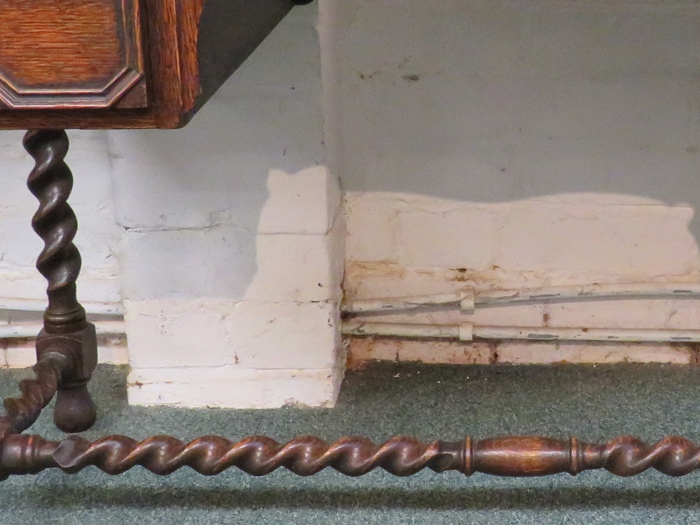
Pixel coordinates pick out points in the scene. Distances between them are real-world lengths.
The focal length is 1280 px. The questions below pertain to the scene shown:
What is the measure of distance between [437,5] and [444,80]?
0.13 meters

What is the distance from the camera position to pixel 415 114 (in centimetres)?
230

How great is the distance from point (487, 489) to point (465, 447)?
20cm

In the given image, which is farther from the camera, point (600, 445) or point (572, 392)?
point (572, 392)

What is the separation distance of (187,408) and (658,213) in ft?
3.02

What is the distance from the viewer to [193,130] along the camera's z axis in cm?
218

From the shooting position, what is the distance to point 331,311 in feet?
7.47

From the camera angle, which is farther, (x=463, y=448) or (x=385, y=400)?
(x=385, y=400)

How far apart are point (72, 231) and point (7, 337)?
425 mm

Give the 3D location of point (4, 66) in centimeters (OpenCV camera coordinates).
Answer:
(-37, -21, 143)

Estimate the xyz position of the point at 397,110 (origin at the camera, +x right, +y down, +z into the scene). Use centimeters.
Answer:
(9, -27, 230)

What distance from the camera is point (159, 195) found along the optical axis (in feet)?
7.35

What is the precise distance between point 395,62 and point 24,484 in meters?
0.93

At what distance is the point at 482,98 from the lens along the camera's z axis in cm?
227

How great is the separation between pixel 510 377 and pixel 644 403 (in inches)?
10.3

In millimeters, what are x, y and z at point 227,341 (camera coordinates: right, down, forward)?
(-210, 138, 2310)

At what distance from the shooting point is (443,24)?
224 cm

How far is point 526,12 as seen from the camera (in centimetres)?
221

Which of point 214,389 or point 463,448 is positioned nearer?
point 463,448

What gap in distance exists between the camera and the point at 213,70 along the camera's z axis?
1589 mm

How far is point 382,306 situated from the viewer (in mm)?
2423
